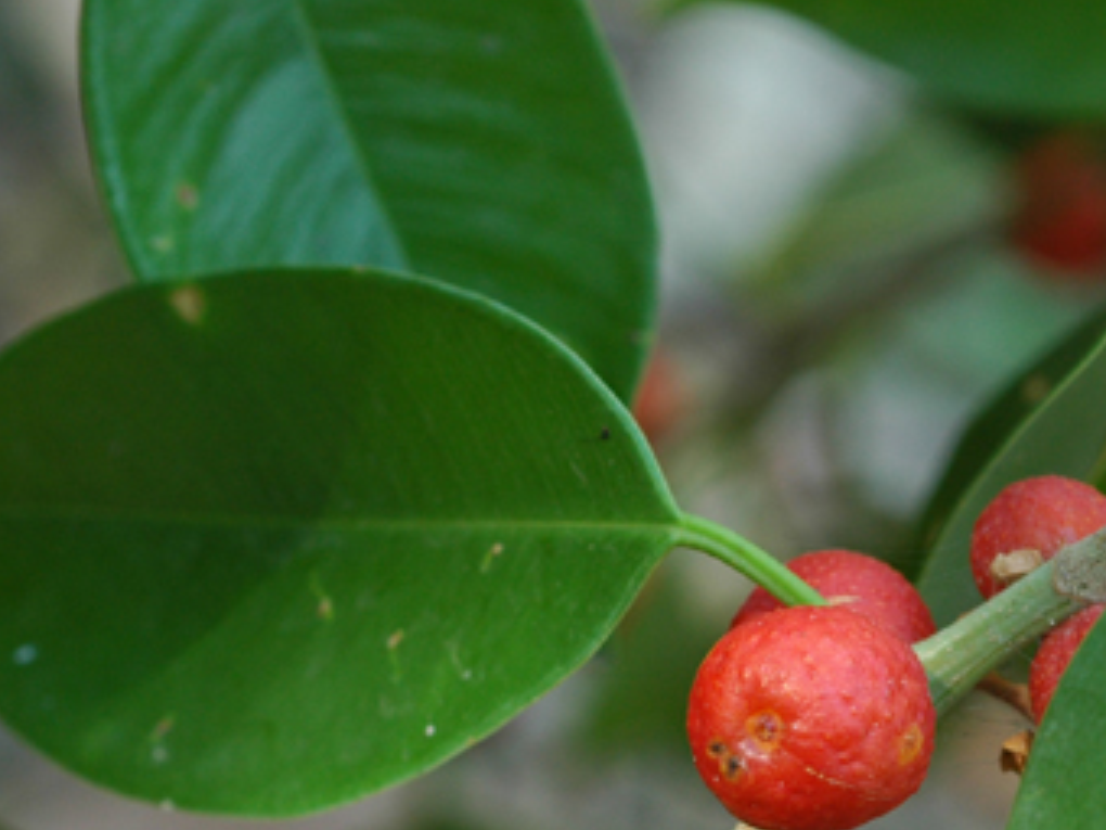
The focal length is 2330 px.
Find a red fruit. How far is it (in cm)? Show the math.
Location: (811, 720)
Endpoints: (691, 720), (935, 720)
Span in the image = 935 - 691 = 244 px
Actual span ≈ 1.0 cm
Depth = focal length · actual span / span in the image = 2330 · 1.0 / 244 = 9.5 cm
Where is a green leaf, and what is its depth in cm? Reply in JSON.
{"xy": [1052, 421], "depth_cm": 11.6}
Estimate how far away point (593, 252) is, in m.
0.127
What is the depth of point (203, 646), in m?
0.116
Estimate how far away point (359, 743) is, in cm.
10.8
